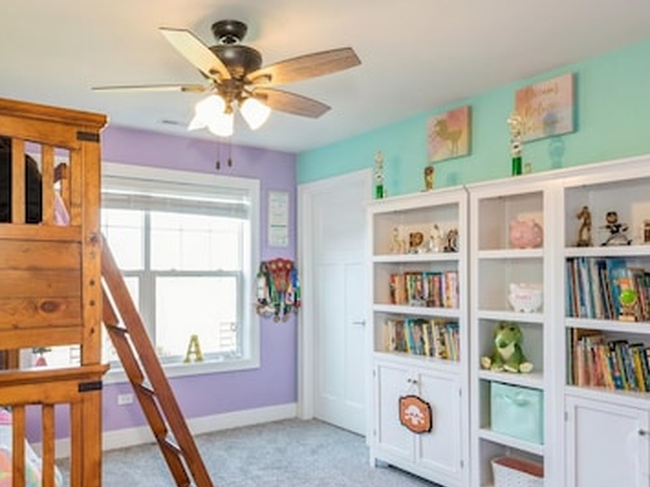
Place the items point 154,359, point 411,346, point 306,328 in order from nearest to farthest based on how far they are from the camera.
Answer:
point 154,359 → point 411,346 → point 306,328

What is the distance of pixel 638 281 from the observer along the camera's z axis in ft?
8.64

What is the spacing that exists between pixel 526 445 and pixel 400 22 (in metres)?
2.23

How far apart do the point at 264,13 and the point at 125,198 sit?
84.2 inches

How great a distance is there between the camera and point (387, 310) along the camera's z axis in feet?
12.0

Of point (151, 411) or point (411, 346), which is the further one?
point (411, 346)

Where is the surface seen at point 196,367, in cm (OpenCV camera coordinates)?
(-108, 104, 410)

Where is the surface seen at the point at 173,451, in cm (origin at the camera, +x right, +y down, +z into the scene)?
(-72, 99, 228)

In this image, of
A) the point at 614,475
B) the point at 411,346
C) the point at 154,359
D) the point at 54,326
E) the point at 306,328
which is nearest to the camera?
the point at 54,326

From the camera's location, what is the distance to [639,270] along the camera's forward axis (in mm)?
2742

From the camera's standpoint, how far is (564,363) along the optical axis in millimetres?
2727

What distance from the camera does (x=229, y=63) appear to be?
2221mm

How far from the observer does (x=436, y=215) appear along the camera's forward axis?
3.78 metres

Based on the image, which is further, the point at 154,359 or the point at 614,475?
the point at 614,475

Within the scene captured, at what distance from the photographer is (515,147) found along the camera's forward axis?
3127 millimetres

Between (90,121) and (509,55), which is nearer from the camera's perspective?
(90,121)

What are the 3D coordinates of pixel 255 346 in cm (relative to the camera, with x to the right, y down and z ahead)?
(-65, 94, 450)

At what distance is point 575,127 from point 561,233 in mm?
687

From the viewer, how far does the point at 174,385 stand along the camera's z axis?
3974 mm

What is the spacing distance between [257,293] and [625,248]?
277 cm

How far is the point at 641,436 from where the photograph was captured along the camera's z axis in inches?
96.5

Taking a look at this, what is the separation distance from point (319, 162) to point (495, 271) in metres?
1.99

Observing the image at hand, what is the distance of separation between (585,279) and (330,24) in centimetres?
174
